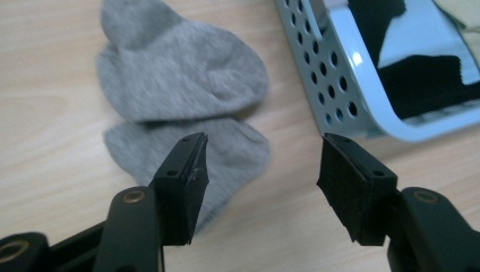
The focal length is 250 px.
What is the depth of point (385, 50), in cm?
20.0
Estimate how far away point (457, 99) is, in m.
0.168
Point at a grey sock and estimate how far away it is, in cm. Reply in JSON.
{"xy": [180, 71], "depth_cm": 16.1}
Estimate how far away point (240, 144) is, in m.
0.168
